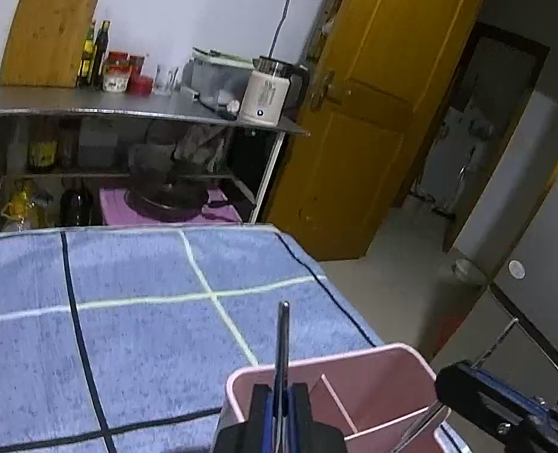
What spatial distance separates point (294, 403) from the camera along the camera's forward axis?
3.99 inches

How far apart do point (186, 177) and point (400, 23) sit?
1.14 meters

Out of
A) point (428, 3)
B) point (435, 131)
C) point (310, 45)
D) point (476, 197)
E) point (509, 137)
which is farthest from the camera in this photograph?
point (435, 131)

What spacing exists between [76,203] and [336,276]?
1.33 metres

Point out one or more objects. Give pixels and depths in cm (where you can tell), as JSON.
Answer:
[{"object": "cutting board", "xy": [51, 33], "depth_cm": 103.6}, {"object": "metal utensil", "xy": [283, 343]}, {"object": "pink divided utensil holder", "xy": [379, 409], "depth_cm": 25.5}, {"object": "blue checked tablecloth", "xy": [12, 367], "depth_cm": 25.7}, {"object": "kettle", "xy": [268, 87], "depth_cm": 121.1}, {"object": "wooden door", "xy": [379, 84], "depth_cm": 154.8}]

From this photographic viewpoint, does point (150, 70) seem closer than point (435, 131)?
Yes

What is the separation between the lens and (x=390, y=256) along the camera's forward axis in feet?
7.94

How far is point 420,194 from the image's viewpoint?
355.6 cm

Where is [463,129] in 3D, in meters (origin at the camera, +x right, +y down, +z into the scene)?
(1.885, -1.090, 3.454)

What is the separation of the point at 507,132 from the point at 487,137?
1039 mm

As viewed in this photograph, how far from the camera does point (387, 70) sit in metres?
1.52

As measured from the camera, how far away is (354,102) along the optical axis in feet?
5.02

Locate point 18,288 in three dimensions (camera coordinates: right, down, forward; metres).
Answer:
(-0.292, 0.055, 0.339)

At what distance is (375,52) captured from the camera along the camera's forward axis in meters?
1.43

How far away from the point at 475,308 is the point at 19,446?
1.22 m

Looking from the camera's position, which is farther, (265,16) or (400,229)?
(400,229)

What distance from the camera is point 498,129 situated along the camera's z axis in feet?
10.41

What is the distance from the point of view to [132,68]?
128.6 centimetres
